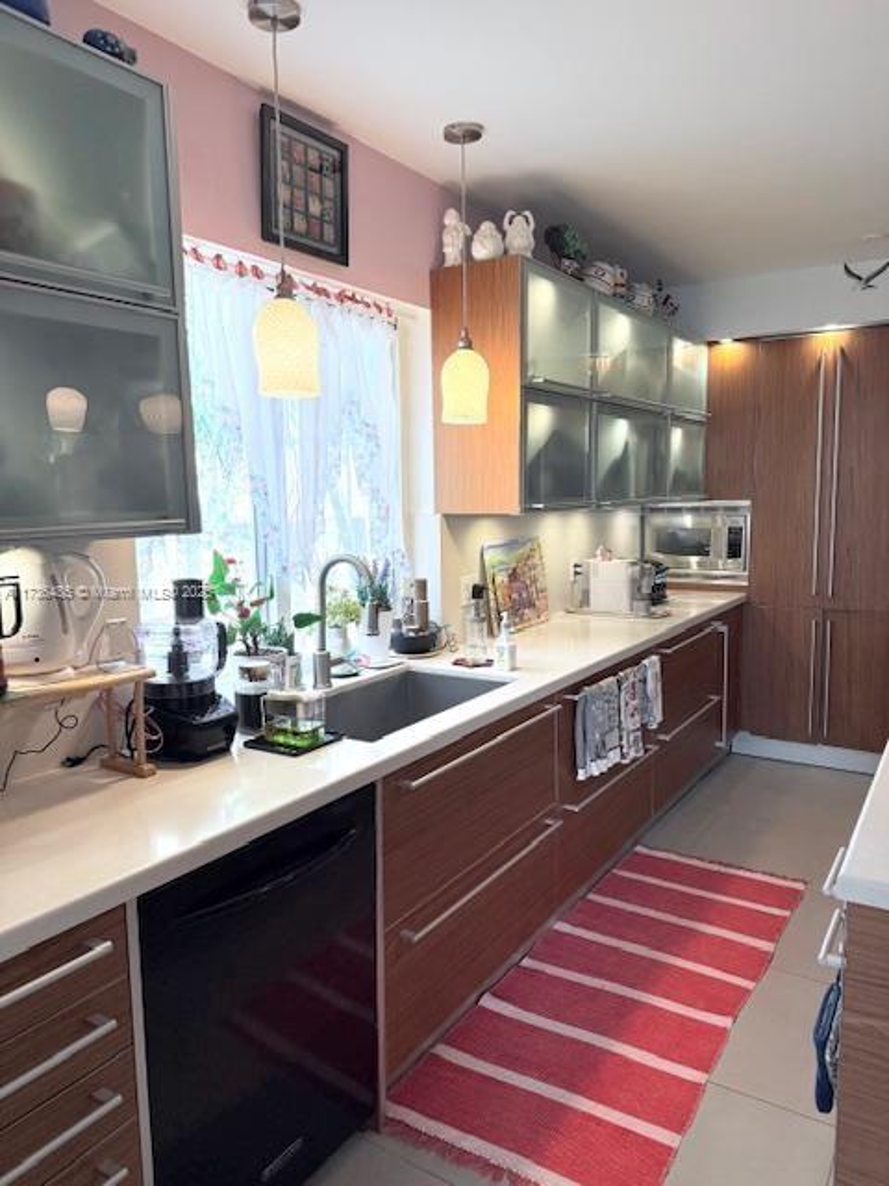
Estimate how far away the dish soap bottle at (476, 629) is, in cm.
311.1
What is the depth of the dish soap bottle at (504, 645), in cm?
266.4
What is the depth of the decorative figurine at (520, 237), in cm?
286.3
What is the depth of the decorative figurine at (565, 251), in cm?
316.4
